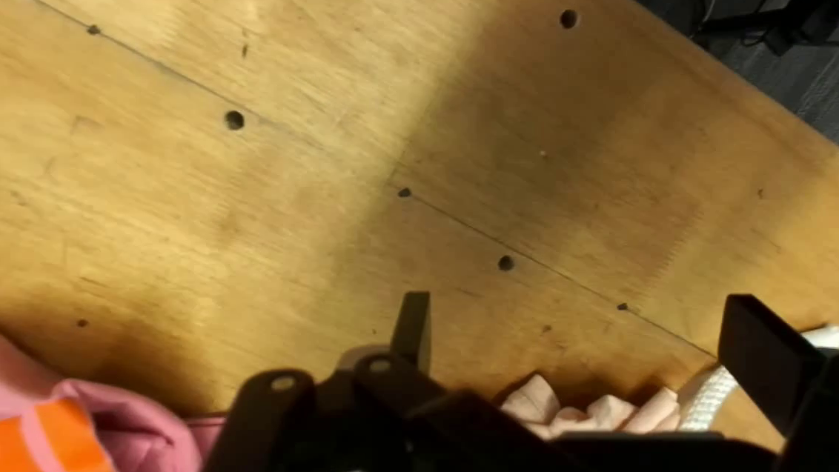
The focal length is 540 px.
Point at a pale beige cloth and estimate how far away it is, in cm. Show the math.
Position in the image: (612, 416)
Endpoints: (504, 402), (679, 421)
Apparent size = sqrt((679 - 504)^2 + (421 - 402)^2) = 176 px
Physical size: about 10.8 cm
Distance from the camera = focal length * physical size / apparent size = 540 * 10.8 / 176 = 33.1 cm
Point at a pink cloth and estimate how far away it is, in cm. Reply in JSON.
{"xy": [158, 447], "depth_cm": 27.0}
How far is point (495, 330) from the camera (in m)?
0.320
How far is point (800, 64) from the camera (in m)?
1.288
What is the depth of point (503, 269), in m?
0.310
